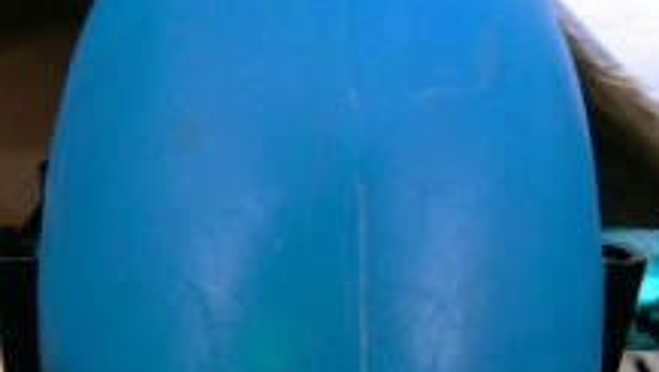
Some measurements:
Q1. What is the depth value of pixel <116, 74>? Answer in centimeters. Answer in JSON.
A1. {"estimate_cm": 6.9}

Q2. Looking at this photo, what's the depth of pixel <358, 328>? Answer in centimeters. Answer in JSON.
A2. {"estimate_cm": 6.3}

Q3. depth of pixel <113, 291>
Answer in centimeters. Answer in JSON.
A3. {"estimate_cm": 6.3}

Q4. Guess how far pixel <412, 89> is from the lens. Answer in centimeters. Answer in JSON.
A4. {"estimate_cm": 6.9}

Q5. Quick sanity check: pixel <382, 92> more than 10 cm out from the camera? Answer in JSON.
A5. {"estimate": false}

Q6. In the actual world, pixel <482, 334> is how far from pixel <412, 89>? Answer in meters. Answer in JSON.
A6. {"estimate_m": 0.025}

